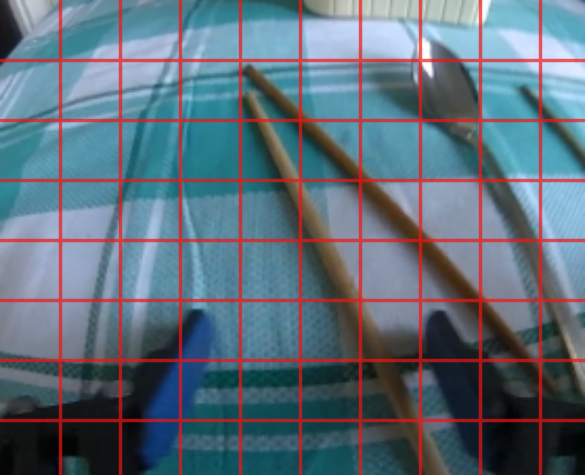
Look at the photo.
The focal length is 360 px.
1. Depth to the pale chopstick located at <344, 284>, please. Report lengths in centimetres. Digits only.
12.8
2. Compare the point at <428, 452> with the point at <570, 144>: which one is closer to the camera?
point at <428, 452>
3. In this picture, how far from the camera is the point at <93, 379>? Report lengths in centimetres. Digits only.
11.5
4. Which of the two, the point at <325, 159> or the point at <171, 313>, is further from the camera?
point at <325, 159>
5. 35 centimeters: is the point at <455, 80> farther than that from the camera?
Nope
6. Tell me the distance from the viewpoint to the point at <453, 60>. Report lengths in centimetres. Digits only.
17.5
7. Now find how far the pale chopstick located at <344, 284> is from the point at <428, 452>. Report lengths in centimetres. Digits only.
6.6
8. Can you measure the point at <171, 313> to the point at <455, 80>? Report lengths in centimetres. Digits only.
18.2
